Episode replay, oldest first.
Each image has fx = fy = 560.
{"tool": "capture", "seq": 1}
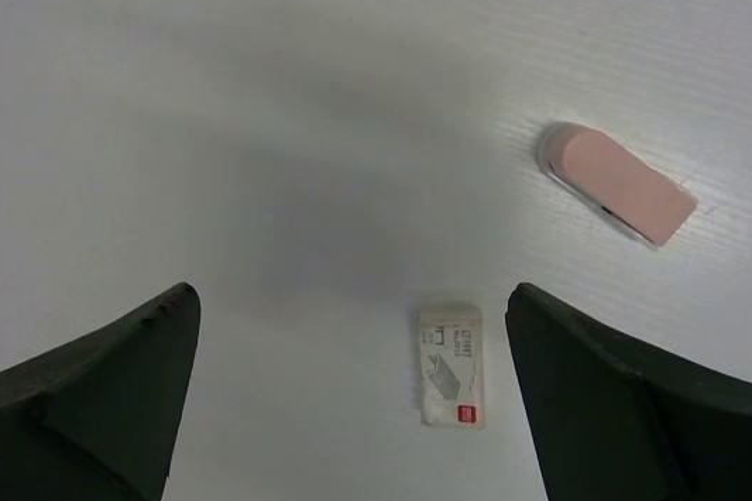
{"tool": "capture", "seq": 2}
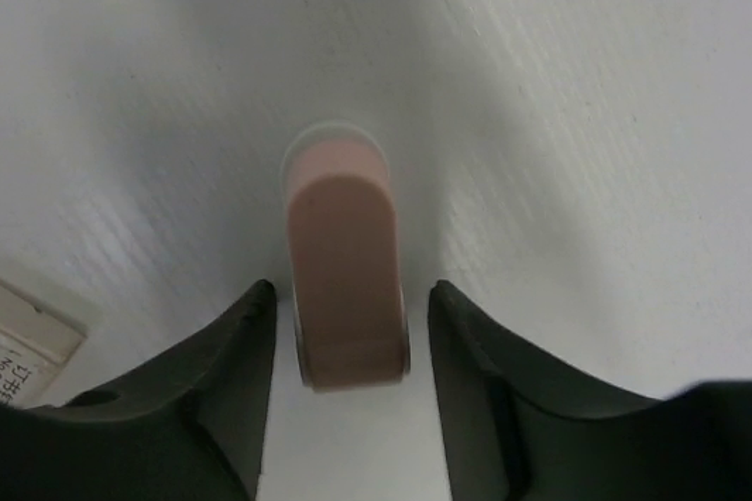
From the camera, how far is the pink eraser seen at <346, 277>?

Approximately 0.119 metres.

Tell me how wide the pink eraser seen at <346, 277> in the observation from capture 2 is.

It's about 0.023 metres across.

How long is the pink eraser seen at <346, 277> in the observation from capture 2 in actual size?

Maybe 0.063 metres.

